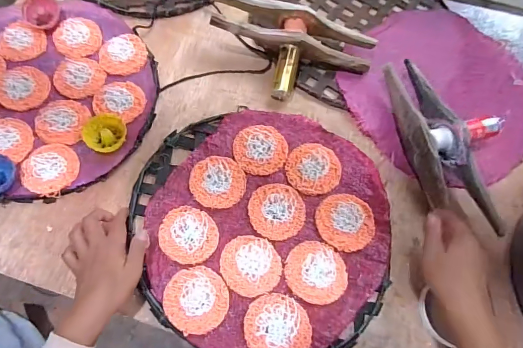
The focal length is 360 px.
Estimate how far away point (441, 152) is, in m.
0.508
